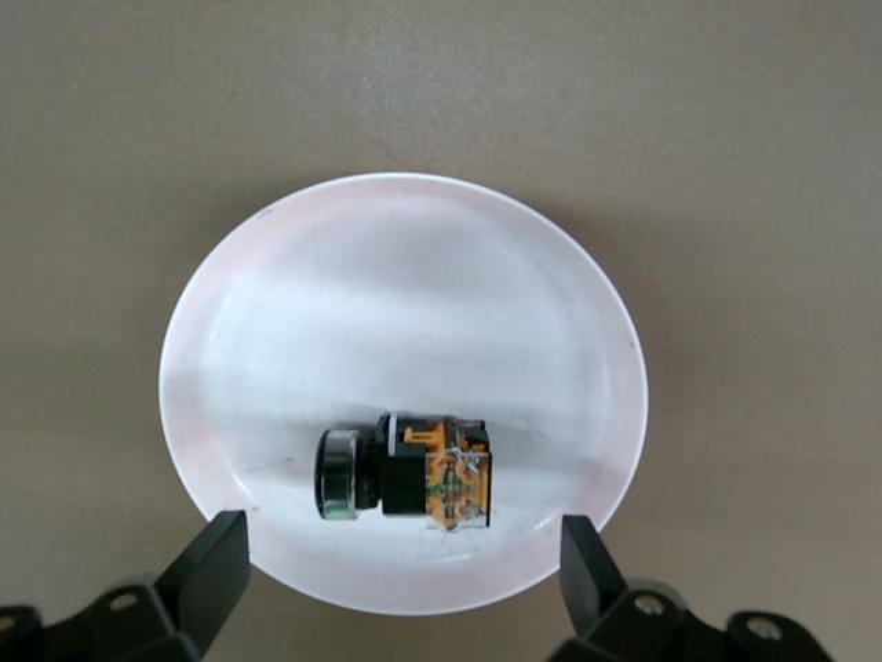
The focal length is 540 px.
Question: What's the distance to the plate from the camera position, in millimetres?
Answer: roughly 206 millimetres

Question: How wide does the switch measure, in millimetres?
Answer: roughly 38 millimetres

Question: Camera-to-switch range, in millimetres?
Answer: roughly 198 millimetres

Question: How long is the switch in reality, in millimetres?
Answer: roughly 66 millimetres

